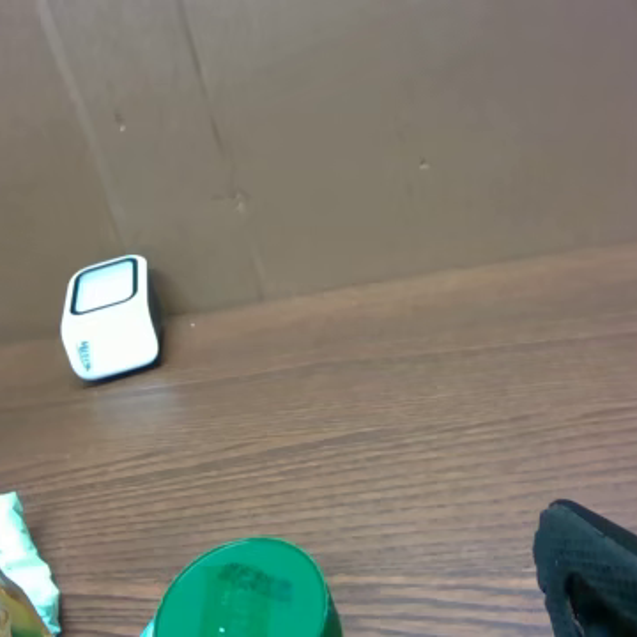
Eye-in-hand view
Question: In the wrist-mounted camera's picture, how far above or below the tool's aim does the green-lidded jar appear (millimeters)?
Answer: 108 mm down

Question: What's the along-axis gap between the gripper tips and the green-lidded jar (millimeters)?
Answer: About 77 mm

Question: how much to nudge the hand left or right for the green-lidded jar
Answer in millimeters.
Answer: 5 mm to the left

